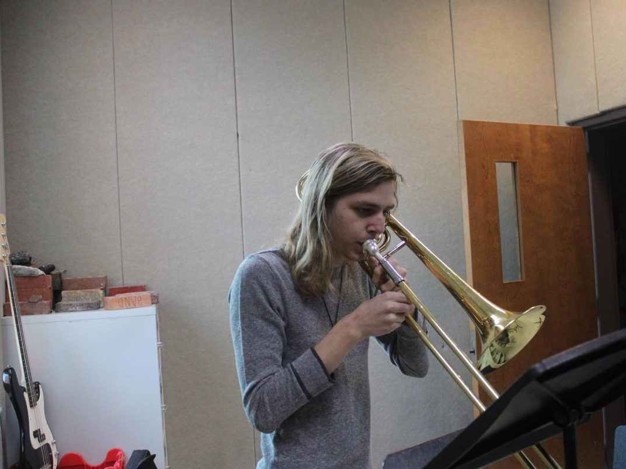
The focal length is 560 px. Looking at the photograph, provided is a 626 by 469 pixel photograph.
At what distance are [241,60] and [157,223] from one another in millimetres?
952

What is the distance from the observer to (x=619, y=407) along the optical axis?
3290mm

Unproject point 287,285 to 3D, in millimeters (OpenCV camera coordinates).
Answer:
(-54, 109, 1182)

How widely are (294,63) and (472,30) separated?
117 cm

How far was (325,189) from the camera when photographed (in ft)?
3.92

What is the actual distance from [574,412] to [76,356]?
1920 millimetres

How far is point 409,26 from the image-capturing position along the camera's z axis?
10.6 feet

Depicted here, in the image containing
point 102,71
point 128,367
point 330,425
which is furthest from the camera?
point 102,71

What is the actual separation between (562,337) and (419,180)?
1205mm

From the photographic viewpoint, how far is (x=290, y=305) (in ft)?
3.85

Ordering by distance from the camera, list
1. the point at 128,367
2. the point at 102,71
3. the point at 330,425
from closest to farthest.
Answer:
the point at 330,425 → the point at 128,367 → the point at 102,71

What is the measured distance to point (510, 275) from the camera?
3.27m

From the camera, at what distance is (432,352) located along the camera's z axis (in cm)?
118

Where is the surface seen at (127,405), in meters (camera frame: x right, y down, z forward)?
(-0.73, 0.68, 2.19)

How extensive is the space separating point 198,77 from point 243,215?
74 centimetres

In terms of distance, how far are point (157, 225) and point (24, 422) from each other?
110 centimetres

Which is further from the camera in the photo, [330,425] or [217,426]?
[217,426]

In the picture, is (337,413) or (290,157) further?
(290,157)

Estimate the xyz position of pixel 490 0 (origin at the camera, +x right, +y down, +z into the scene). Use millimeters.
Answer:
(1094, -1442, 3427)

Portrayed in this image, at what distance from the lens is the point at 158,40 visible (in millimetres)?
2770

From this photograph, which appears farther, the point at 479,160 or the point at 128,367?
the point at 479,160

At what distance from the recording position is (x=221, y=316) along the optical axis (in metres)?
2.78

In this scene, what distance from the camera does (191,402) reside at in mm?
2717
